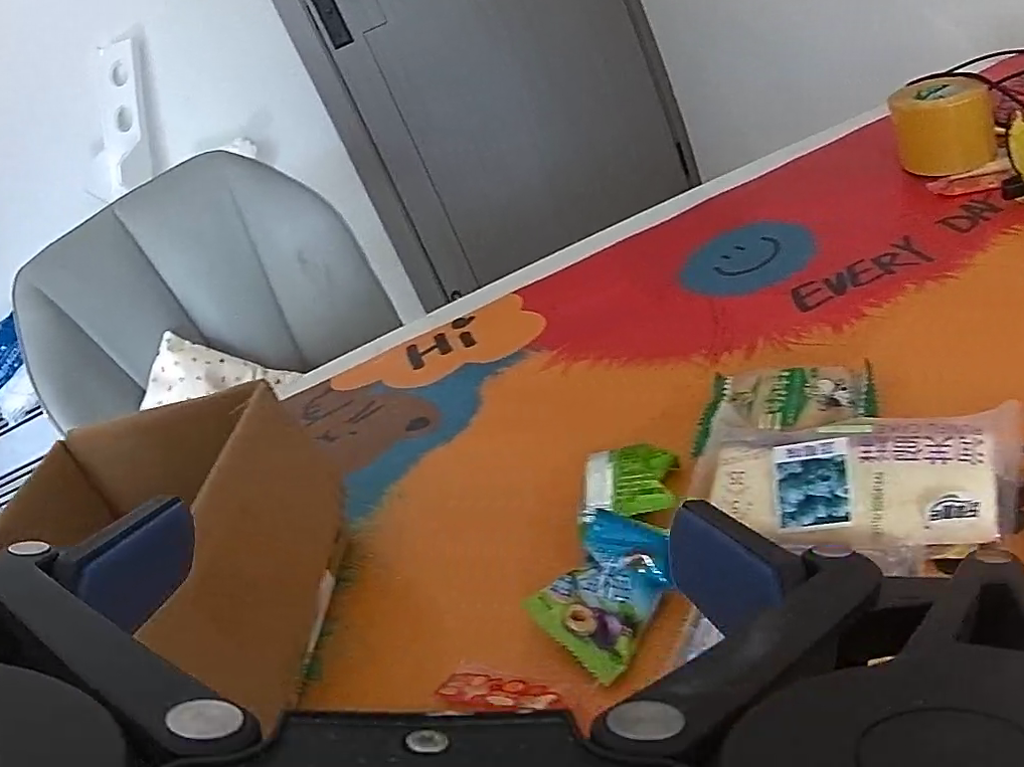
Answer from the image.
- To put the box at (257, 484) where the tape roll is, should it go right or left in the photo?
- right
- Would the green packet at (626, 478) be narrow enough to fit between fingers spread 80 millimetres apart? Yes or no?
- yes
- If the green packet were picked up and set down at the box at (257, 484), which way would it have moved across the image: left or right?
- left
- To place the box at (257, 484) at the tape roll, would a person move it down or up in the picture?
- up
